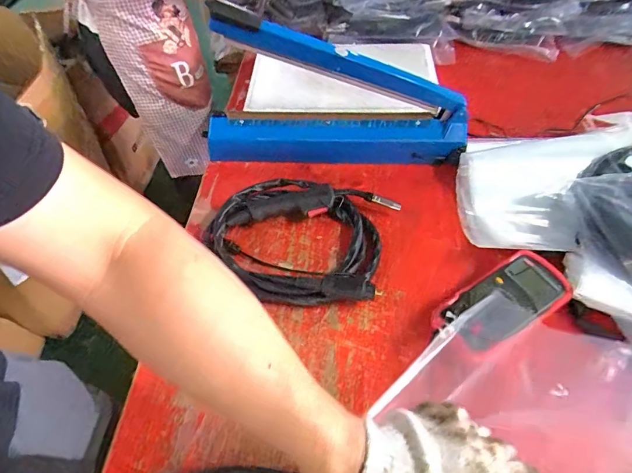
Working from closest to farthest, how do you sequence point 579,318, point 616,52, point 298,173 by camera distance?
point 579,318
point 298,173
point 616,52

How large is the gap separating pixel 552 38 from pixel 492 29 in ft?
0.651

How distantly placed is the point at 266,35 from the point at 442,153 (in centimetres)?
39.6

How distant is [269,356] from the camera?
11.29 inches

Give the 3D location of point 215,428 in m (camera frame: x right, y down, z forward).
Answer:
(-0.131, 0.249, 0.514)

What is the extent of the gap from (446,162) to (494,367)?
1.362 feet

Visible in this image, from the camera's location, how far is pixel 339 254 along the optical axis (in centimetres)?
67.7

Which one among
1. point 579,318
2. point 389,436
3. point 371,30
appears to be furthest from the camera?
point 371,30

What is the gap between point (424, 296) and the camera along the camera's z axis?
2.082ft

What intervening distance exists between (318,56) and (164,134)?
23.82 inches

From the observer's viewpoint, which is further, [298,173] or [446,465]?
[298,173]

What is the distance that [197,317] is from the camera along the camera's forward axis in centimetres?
27.9

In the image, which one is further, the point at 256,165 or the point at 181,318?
the point at 256,165

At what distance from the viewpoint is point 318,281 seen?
610mm

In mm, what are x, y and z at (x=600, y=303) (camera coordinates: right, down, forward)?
(397, 93, 553)

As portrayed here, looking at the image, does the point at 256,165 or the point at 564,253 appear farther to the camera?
the point at 256,165

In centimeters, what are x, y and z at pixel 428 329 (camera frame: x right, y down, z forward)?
(16.6, 13.7, 58.3)

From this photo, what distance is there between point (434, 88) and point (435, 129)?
9.2 cm

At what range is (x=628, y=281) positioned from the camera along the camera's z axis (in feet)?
1.775

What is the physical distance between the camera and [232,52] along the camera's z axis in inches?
39.99

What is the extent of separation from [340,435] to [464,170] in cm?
59.6

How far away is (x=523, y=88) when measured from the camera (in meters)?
1.170

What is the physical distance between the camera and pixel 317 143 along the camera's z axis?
0.787m
